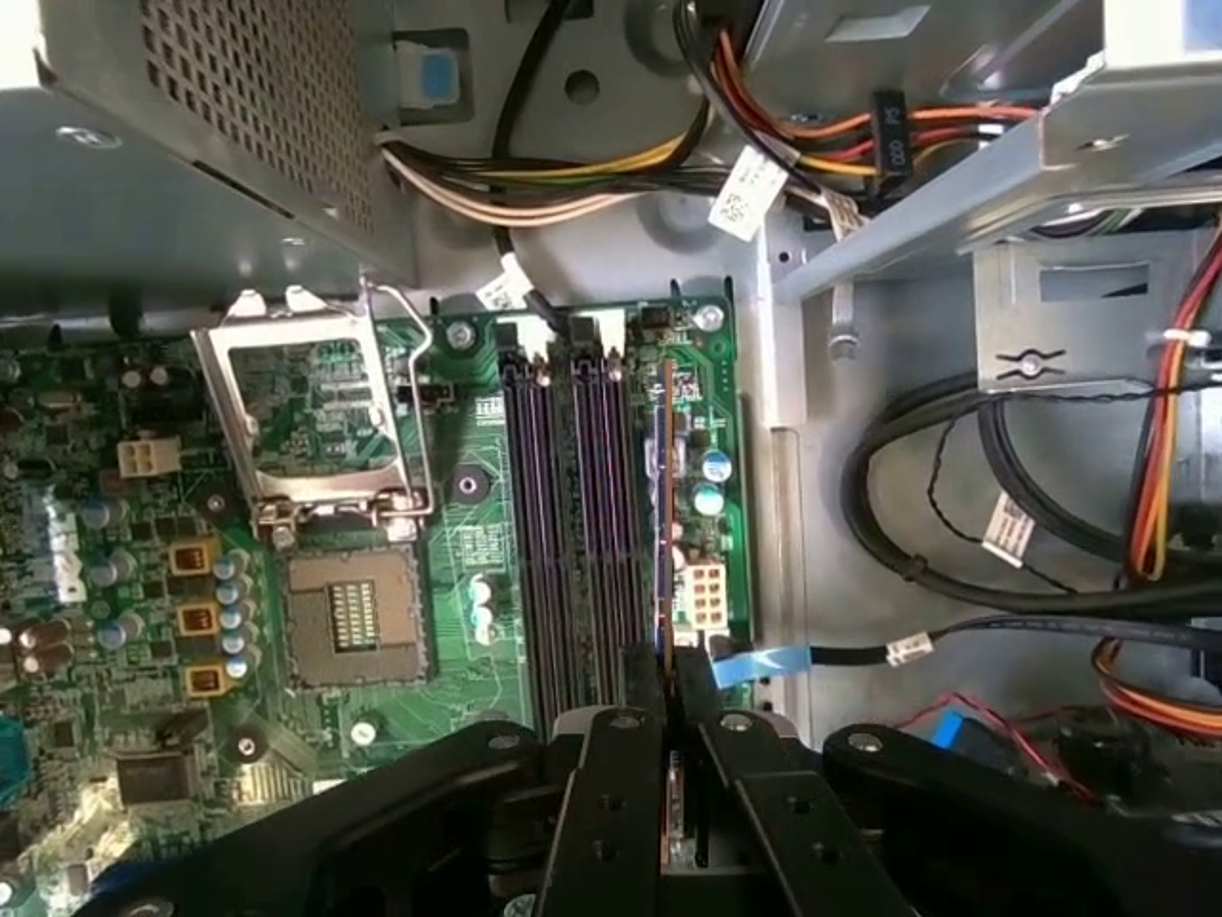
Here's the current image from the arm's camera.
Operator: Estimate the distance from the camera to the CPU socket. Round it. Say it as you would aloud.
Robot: twenty-two centimetres
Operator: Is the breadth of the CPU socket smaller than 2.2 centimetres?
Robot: no
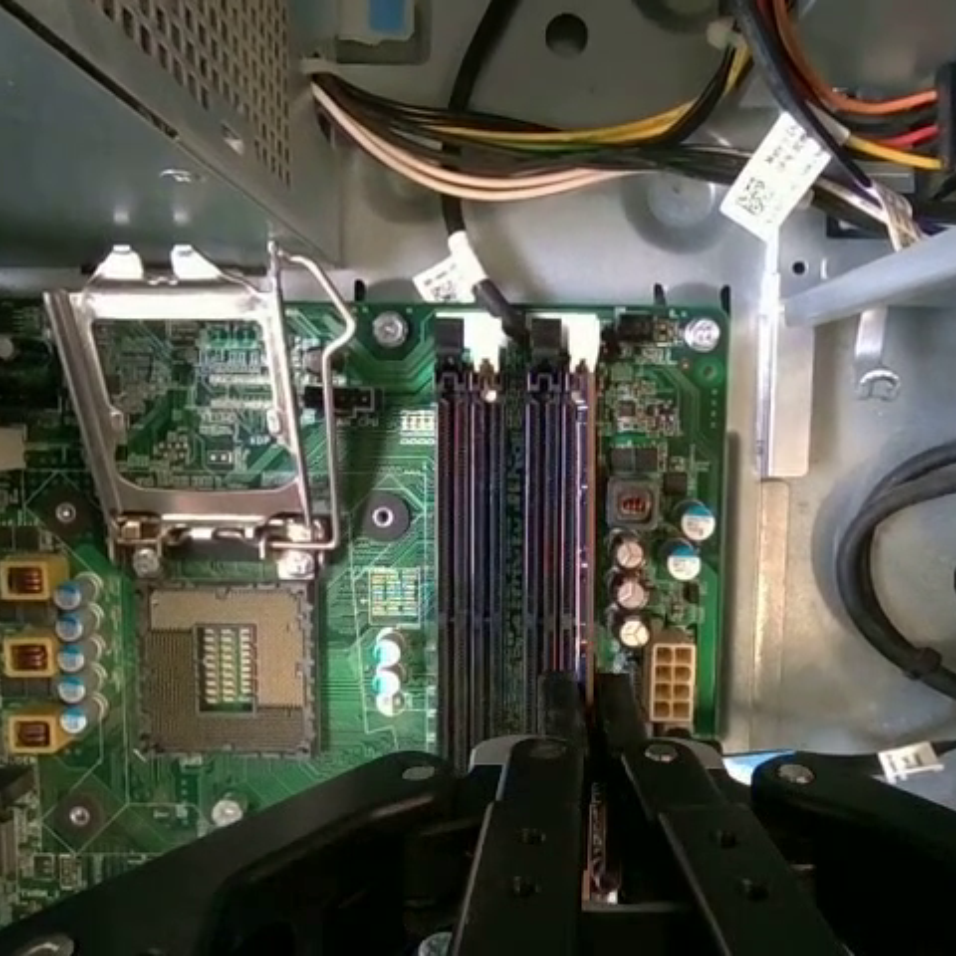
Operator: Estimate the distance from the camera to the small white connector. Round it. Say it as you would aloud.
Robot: eighteen centimetres
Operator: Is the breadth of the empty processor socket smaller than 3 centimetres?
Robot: no
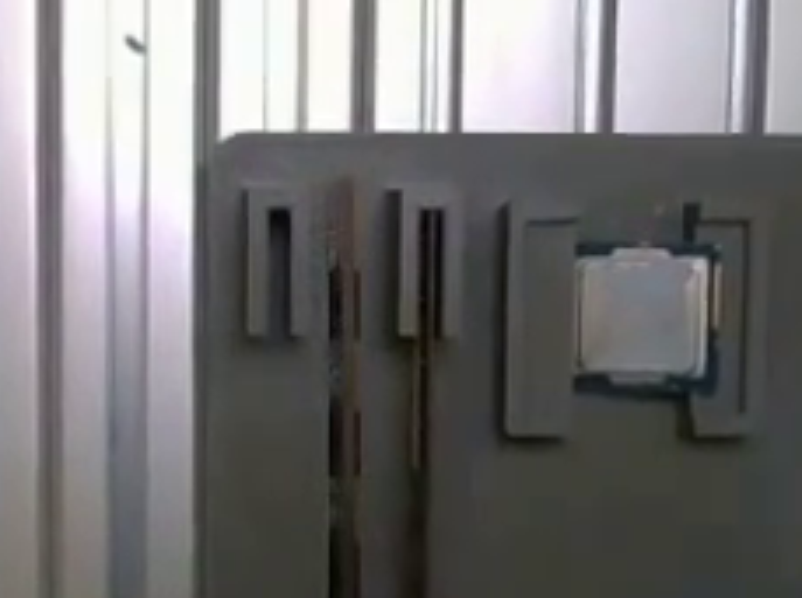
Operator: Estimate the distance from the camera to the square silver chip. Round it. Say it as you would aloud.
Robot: thirty-four centimetres
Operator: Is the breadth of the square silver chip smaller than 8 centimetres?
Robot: yes
